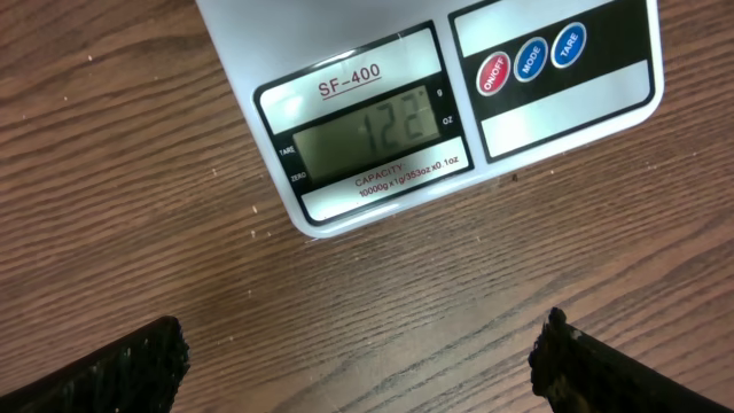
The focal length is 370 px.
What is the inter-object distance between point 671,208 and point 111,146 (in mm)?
245

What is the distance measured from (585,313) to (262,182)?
0.16 metres

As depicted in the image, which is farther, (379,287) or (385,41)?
(379,287)

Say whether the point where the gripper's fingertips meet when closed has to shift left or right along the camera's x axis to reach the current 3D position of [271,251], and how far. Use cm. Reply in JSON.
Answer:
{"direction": "left", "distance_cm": 4.2}

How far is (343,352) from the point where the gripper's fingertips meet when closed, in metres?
0.09

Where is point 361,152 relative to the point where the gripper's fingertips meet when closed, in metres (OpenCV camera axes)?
(-0.002, -0.055, 0.045)

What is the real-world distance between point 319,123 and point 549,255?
4.63 inches

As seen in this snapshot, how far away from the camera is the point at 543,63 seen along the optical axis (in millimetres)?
135

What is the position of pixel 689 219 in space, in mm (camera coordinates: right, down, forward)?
(145, 5, 167)

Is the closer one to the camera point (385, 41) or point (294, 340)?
point (385, 41)

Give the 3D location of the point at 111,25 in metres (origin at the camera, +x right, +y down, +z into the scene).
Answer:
(-0.101, -0.072, 0.145)

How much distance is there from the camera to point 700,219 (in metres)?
0.17

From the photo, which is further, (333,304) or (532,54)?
(333,304)

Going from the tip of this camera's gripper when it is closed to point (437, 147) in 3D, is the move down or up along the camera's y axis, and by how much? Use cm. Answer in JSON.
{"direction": "up", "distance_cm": 5.7}

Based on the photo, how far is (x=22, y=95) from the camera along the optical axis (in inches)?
5.85

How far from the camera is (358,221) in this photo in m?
0.15

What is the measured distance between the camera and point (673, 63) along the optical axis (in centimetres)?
15.4

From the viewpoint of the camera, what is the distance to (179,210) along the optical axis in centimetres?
15.9

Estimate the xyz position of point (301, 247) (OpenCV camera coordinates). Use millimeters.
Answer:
(-30, 17, 164)

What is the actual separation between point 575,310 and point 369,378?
102 millimetres

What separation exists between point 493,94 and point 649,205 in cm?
9.4

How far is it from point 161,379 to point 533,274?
0.15 meters

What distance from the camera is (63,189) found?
0.512ft

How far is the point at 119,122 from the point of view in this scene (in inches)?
5.97

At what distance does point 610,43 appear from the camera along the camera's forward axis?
13.4 cm
